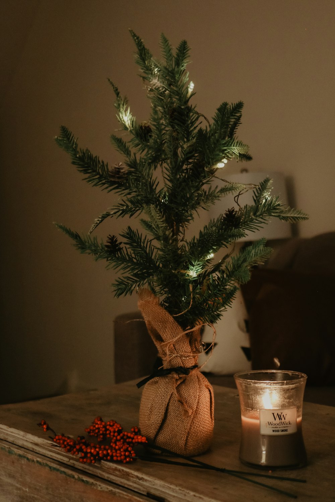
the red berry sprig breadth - 5.7 cm.
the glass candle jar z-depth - 96.5 cm.
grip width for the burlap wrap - 9.0 cm.
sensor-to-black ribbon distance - 103.4 cm.
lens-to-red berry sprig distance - 100.7 cm.
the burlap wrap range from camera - 101.8 cm.
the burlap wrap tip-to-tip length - 23.1 cm.
